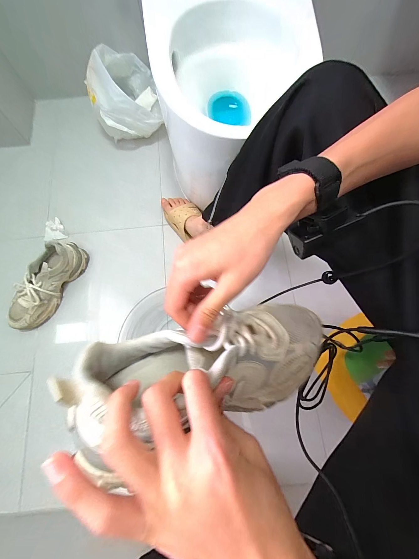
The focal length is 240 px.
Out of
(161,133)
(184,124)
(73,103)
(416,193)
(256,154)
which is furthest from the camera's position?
(73,103)

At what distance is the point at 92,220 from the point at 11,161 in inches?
16.67

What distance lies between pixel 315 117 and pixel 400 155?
0.424 feet

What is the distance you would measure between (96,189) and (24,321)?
0.533 metres

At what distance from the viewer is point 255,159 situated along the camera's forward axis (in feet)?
1.298

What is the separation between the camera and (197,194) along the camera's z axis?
2.457ft

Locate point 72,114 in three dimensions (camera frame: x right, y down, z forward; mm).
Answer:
(-598, -725, 1030)

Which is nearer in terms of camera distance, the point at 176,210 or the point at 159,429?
the point at 159,429

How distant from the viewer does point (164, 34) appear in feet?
2.185

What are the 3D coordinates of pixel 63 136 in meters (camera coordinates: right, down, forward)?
(-0.635, -0.623, 1.023)

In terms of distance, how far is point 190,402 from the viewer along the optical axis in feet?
0.489

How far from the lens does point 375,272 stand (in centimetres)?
35.3

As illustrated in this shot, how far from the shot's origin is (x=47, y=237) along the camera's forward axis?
2.707ft

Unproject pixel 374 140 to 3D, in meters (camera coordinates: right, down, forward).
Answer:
(0.152, -0.127, 0.216)

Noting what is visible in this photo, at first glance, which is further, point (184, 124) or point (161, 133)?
point (161, 133)

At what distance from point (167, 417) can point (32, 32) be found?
4.280 feet

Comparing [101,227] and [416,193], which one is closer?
[416,193]

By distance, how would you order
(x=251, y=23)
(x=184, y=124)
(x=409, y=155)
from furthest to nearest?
1. (x=251, y=23)
2. (x=184, y=124)
3. (x=409, y=155)

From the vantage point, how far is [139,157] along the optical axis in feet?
2.965

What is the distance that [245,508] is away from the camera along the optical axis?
0.413 feet

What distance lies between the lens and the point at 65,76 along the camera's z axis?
0.952 meters

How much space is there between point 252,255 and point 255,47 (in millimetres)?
713

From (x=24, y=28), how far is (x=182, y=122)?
2.867 feet
